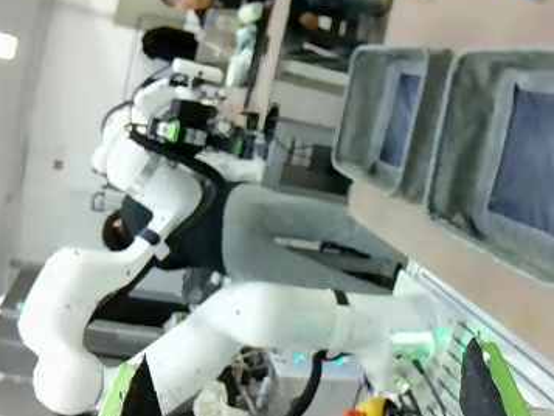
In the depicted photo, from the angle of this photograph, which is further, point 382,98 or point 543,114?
point 382,98

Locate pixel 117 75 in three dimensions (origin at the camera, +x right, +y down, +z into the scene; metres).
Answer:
(-1.832, -1.518, 6.234)

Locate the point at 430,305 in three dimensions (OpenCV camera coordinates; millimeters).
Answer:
(288, 182, 1033)

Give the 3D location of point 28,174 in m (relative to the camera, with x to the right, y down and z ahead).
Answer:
(-2.874, -0.390, 6.165)

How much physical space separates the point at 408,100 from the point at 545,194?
15.95 inches

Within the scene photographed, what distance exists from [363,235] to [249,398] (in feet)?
7.910

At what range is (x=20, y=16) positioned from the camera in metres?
4.948

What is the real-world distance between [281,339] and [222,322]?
0.325 feet

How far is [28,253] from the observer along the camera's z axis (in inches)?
249.78

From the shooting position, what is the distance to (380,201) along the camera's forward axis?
1.008m

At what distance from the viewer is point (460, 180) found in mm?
702

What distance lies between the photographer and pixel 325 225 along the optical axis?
7.549 feet

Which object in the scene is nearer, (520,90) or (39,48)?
(520,90)

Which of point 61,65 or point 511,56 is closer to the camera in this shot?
point 511,56

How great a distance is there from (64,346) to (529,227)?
2.357 ft

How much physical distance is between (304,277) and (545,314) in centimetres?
171.4

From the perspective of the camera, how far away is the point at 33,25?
548.1 centimetres

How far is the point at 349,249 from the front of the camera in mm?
2503

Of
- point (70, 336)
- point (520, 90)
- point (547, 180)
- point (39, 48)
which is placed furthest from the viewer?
point (39, 48)

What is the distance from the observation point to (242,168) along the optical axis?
247.9 cm

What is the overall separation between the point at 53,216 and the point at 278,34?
4917mm

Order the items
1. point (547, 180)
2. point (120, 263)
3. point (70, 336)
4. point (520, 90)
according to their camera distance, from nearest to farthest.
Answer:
1. point (547, 180)
2. point (520, 90)
3. point (70, 336)
4. point (120, 263)

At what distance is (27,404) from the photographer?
409.3 cm
